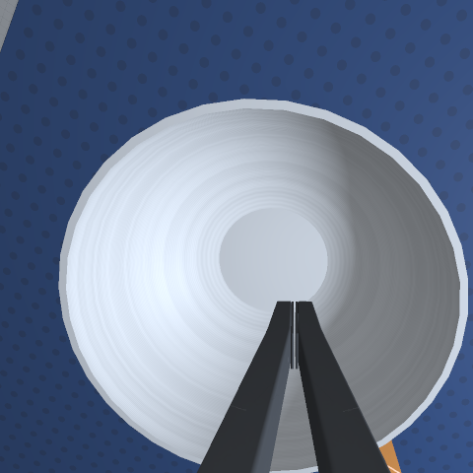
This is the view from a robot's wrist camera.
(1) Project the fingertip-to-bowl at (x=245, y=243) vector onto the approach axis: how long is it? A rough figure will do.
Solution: 3 inches
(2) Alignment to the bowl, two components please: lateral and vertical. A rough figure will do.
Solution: 1 inch left and 0 inches up
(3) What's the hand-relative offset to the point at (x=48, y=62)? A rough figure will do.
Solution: 5 inches left, 4 inches up and 3 inches forward
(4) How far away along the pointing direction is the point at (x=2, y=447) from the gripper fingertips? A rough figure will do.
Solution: 3 inches
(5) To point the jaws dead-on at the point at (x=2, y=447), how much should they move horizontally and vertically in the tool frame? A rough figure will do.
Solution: 9 inches left and 6 inches down
